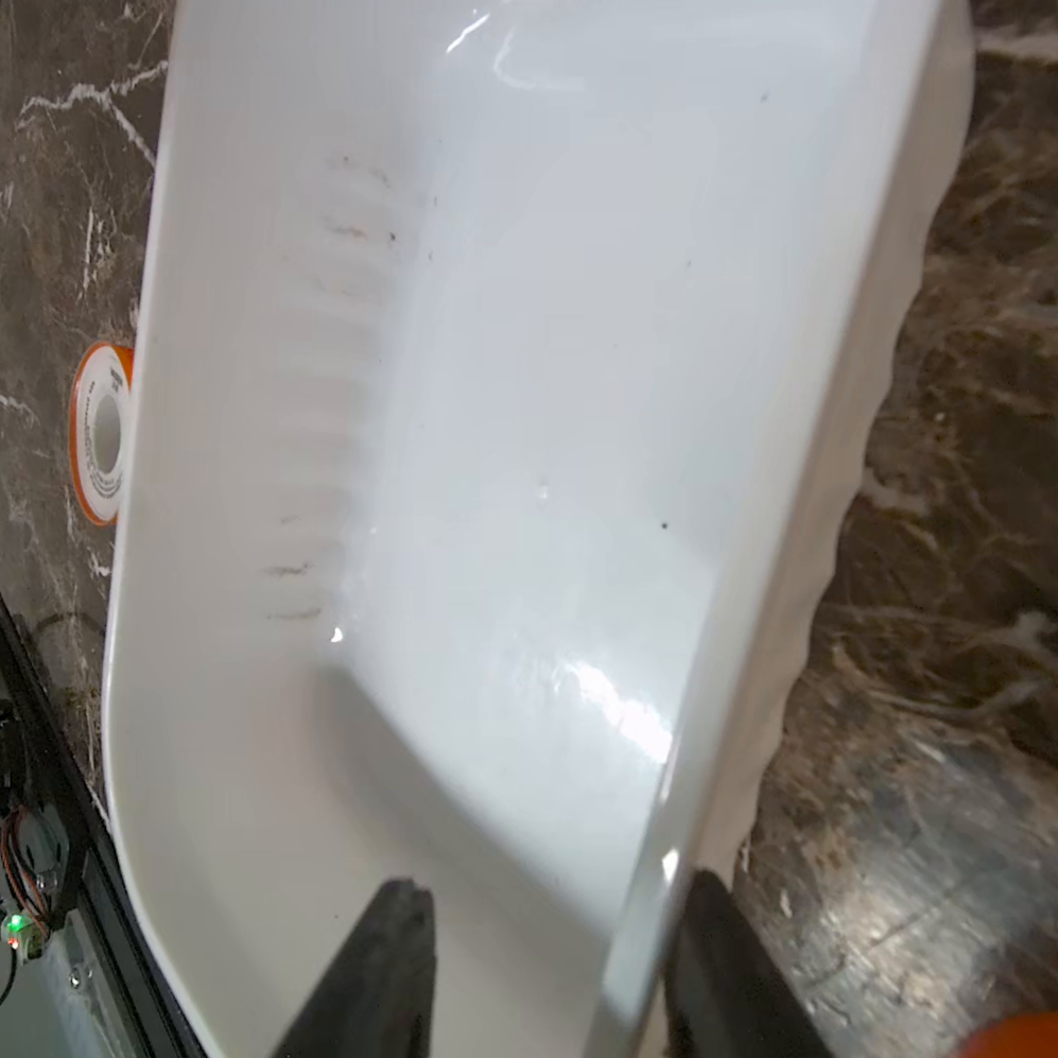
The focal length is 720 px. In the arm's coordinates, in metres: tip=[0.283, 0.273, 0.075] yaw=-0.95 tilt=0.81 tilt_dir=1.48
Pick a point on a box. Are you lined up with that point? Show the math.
Box: at (525, 311)
Where the gripper would land if it went straight down: (745, 782)
Gap right in the image ~ -0.051 m
Gap up in the image ~ 0.095 m
Image right, in the arm's axes = (cos(yaw), sin(yaw)) = (cos(-0.95), sin(-0.95)) = (0.582, -0.813)
Image up, in the arm's axes = (-sin(yaw), cos(yaw)) = (0.813, 0.582)
Move = gap right * image right + gap up * image up = -0.051 * (0.582, -0.813) + 0.095 * (0.813, 0.582) = (0.048, 0.097) m
Target = tip + move = (0.283, 0.273) + (0.048, 0.097) = (0.331, 0.370) m
Length of the move = sqrt(0.048**2 + 0.097**2) = 0.108 m
Lined up (within 0.02 m)? 0.108 >= 0.02, so no
